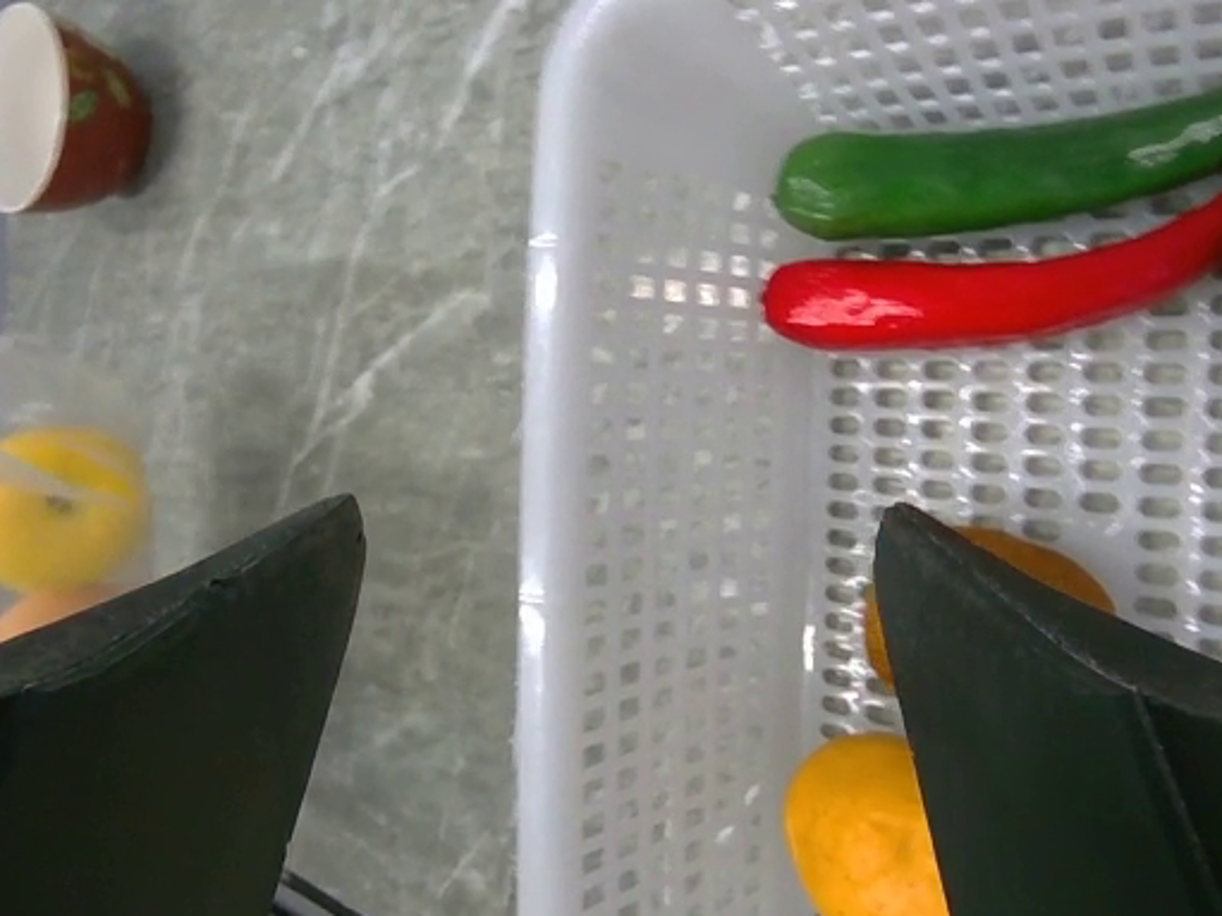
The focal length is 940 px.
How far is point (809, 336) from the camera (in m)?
0.291
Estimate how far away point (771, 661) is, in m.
0.318
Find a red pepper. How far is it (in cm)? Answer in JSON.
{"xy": [835, 304], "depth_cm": 28.3}
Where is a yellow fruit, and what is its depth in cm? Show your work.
Position in the image: (34, 536)
Opposite edges: (50, 429), (50, 589)
Size in pixels = 589 - 429 = 160 px
Real size ≈ 7.0 cm
Depth = focal length × real size / size in pixels = 940 × 7.0 / 160 = 41.1 cm
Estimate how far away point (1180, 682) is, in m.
0.077
